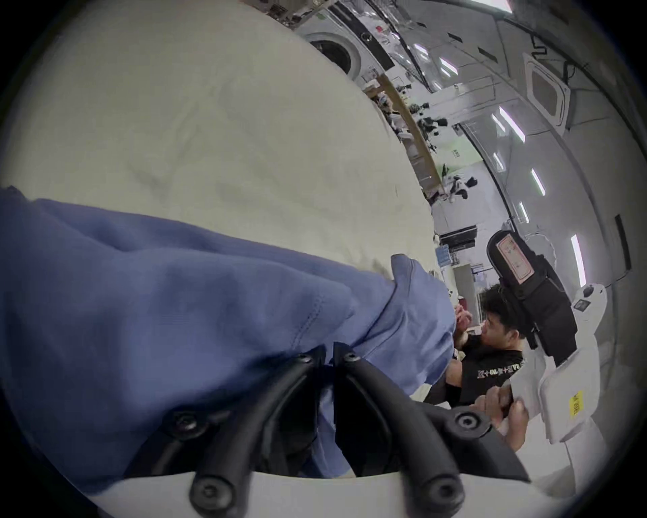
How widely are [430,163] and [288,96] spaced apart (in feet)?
6.484

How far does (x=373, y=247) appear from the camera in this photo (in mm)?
220

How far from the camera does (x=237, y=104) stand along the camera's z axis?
103 millimetres

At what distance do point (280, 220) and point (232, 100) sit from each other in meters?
0.104

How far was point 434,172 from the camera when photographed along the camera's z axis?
1.706 m

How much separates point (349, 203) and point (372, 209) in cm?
5.9

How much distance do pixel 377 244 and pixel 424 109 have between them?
5.815 m

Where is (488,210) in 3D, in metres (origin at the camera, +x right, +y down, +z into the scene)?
(4.071, -1.219, 3.492)

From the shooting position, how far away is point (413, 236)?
0.398 meters

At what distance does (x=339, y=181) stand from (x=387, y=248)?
0.373 ft

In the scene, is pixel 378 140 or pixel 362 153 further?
pixel 378 140

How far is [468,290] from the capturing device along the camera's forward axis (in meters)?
2.846

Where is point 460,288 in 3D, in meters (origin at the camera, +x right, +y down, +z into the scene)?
(2.520, 0.526, 2.934)

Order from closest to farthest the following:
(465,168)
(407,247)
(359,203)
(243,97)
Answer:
1. (243,97)
2. (359,203)
3. (407,247)
4. (465,168)

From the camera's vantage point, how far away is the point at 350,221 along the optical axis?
192 millimetres

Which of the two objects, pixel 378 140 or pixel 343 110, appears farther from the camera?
pixel 378 140

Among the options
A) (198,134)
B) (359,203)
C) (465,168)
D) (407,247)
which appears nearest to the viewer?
(198,134)

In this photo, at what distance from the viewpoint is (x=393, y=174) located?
398 millimetres

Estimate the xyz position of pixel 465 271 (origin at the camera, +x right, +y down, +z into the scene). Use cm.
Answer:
(259.1, 22.7, 290.6)

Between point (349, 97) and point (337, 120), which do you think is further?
point (349, 97)

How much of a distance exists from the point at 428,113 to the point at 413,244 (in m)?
6.838

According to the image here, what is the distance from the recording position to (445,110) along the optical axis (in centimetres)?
409.3

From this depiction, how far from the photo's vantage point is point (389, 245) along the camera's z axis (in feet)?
0.855
